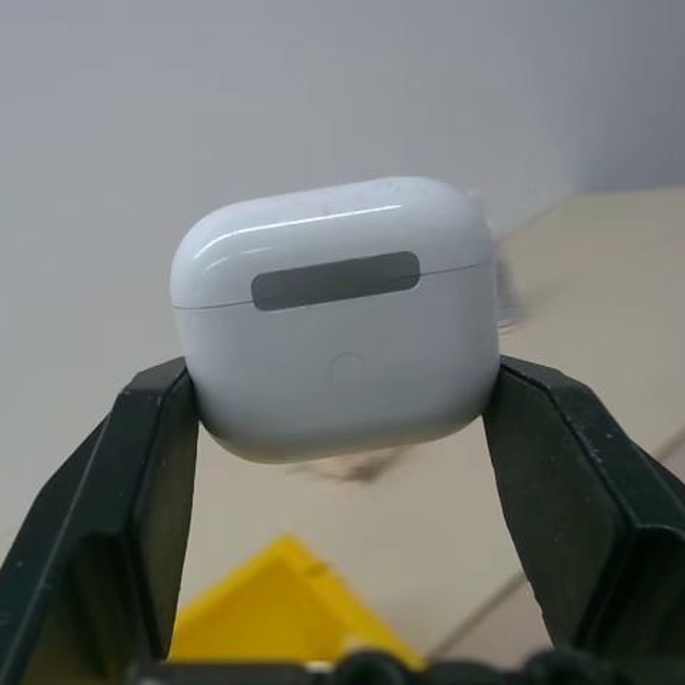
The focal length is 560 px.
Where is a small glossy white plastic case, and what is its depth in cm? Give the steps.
Pixel: (334, 307)
Opposite edges: (183, 343), (494, 296)
Apparent size = √((494 − 183)² + (343 − 296)²) = 315 px
Actual size ≈ 4.8 cm
Depth = focal length × actual size / apparent size = 560 × 4.8 / 315 = 8.5 cm
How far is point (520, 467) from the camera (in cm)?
8.2
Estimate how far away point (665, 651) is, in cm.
6.0
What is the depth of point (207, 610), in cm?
23.5
